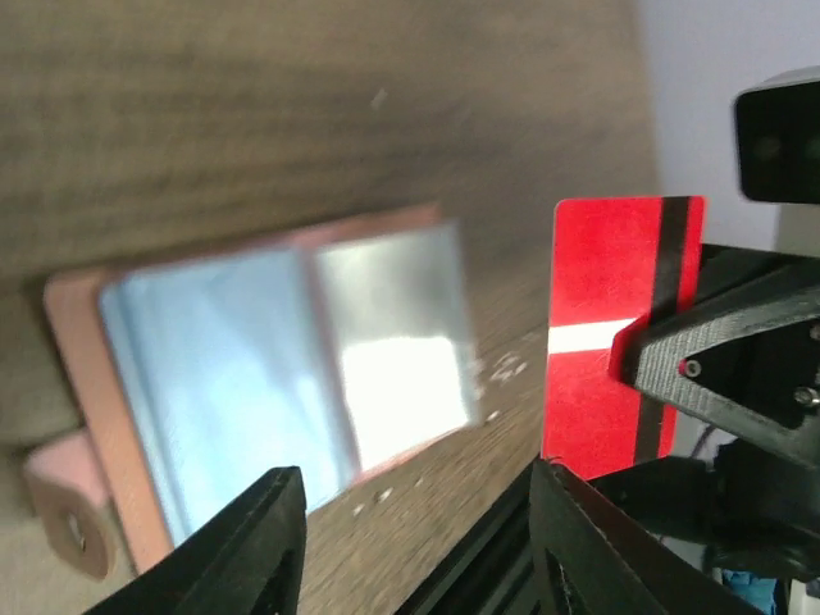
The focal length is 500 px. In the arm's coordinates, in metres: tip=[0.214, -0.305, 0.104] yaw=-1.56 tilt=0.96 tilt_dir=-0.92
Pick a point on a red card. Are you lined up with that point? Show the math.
Red card: pixel (624, 253)
Where the gripper would land if lowered vertically: (197, 440)
Error right in the image ≈ 0.069 m
Error up in the image ≈ 0.053 m
Image right, in the arm's axes = (cos(yaw), sin(yaw)) = (cos(-1.56), sin(-1.56)) = (0.011, -1.000)
Image up, in the arm's axes = (-sin(yaw), cos(yaw)) = (1.000, 0.011)
Move = error right · image right + error up · image up = 0.069 · (0.011, -1.000) + 0.053 · (1.000, 0.011) = (0.054, -0.068) m
New position = tip + move = (0.214, -0.305) + (0.054, -0.068) = (0.268, -0.373) m
Distance to move = √(0.054² + (-0.068)²) = 0.087 m
Lined up (within 0.02 m)? 0.087 ≥ 0.02, so no
